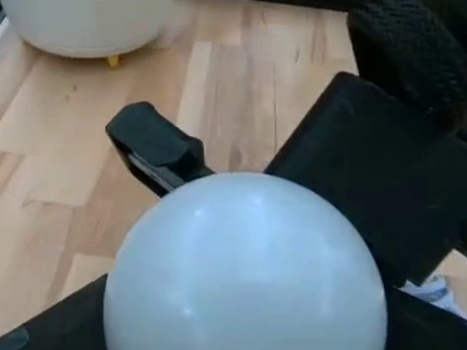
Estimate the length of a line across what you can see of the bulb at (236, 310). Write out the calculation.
Physical size ≈ 5.5 cm
Edge pixels: (104, 310), (384, 310)
Size in the image = 384 - 104 = 280 px
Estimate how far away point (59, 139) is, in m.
0.32
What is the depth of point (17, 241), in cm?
25.8
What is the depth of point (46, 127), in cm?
32.4
